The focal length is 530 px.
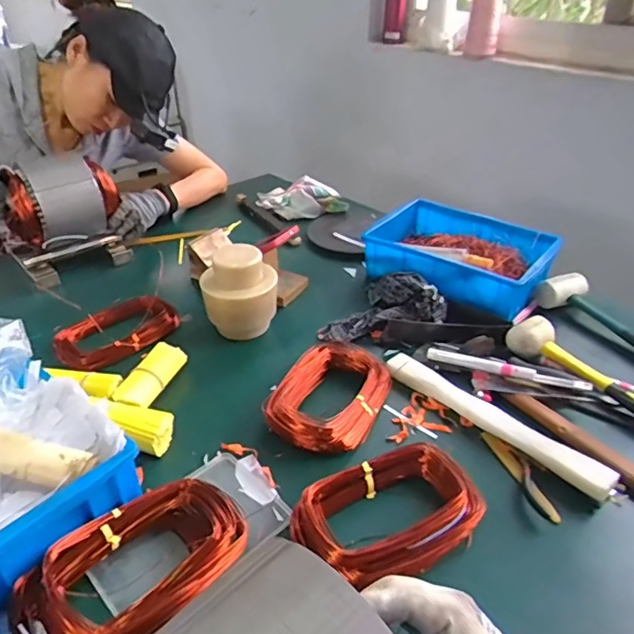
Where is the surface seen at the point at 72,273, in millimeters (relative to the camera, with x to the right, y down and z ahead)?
(-450, -81, 978)

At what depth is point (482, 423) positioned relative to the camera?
65.5cm

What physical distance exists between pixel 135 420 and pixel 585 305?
0.715m

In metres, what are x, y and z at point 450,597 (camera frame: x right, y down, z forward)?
(0.089, 0.187, 0.354)

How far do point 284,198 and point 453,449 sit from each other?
0.749 metres

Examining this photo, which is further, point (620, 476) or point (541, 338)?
point (541, 338)

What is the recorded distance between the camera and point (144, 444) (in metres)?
0.603

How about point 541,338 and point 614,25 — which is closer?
point 541,338

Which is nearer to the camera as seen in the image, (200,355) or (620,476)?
(620,476)

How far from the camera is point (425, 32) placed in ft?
5.056

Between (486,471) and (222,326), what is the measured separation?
0.417 m

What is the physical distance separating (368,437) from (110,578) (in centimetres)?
31.4

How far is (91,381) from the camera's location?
677 millimetres

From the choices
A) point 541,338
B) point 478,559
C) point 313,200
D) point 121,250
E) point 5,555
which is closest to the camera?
point 5,555

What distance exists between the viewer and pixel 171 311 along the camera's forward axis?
0.846m

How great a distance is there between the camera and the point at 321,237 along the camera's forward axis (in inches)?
43.21

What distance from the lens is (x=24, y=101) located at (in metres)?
1.050

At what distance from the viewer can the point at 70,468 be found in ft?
1.618

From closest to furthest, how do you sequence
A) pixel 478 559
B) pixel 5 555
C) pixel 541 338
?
1. pixel 5 555
2. pixel 478 559
3. pixel 541 338

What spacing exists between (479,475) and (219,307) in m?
0.413

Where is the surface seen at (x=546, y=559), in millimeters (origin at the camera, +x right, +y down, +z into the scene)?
(234, 248, 542)

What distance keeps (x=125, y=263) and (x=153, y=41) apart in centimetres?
42.7

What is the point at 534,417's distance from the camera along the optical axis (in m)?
0.677
